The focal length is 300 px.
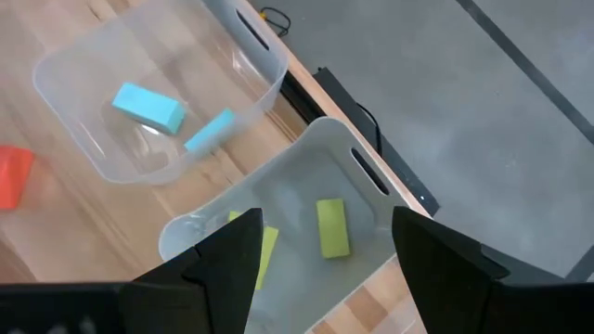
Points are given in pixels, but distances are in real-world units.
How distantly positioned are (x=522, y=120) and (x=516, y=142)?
4.92 inches

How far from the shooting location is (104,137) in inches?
13.23

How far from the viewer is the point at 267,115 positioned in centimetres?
36.3

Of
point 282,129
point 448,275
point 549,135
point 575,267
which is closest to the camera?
point 448,275

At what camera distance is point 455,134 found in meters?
1.357

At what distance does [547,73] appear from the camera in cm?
149.0

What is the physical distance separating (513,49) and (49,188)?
6.208 ft

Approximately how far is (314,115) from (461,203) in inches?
46.05

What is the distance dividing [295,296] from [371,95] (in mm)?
1183

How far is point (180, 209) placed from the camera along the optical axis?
0.330 metres

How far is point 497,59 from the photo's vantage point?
147.7cm

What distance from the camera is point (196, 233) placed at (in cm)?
31.7

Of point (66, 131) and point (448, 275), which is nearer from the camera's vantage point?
point (448, 275)

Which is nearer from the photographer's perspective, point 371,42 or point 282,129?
point 282,129

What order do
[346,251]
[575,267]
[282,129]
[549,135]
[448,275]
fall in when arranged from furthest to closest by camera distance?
[549,135] → [575,267] → [282,129] → [346,251] → [448,275]

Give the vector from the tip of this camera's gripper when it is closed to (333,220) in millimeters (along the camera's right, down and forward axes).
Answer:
(23, 38, 218)

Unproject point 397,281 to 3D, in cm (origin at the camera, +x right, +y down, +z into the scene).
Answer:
(10.8, 12.9, 34.0)

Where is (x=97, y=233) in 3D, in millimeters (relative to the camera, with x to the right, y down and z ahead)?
(-216, 69, 315)

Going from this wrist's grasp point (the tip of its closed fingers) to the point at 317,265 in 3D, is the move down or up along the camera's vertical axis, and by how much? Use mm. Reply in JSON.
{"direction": "down", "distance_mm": 89}

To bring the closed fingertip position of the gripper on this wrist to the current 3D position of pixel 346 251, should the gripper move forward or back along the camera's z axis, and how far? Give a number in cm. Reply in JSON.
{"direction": "forward", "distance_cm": 21.2}

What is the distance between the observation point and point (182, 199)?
1.091 feet

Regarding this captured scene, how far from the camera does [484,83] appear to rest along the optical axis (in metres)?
1.437

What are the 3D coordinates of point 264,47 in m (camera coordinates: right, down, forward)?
(-0.042, -0.133, 0.331)

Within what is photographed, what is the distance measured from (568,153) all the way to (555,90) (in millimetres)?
326

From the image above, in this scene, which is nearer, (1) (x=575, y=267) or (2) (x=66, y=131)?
(2) (x=66, y=131)

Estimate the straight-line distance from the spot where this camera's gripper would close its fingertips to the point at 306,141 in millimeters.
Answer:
221

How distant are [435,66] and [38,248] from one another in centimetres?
155.2
